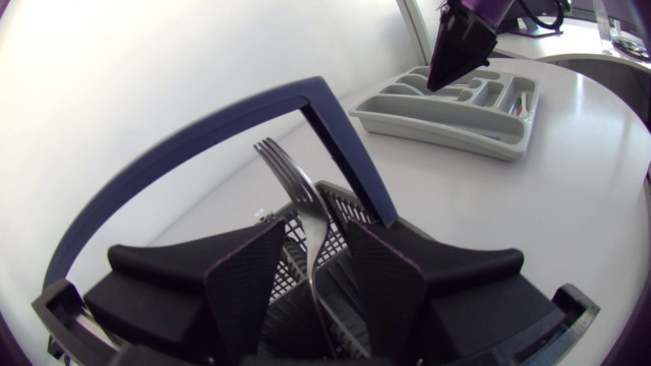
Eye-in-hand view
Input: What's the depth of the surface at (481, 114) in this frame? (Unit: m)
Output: The surface at (481, 114) sits about 0.298 metres away.
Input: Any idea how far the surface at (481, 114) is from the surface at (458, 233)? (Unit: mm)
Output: Just about 214 millimetres.
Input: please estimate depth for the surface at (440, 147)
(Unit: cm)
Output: That's 33.7 centimetres.
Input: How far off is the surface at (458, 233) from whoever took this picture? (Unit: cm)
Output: Depth: 20.9 centimetres.
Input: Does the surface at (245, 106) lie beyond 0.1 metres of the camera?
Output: no
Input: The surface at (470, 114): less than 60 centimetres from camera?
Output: yes
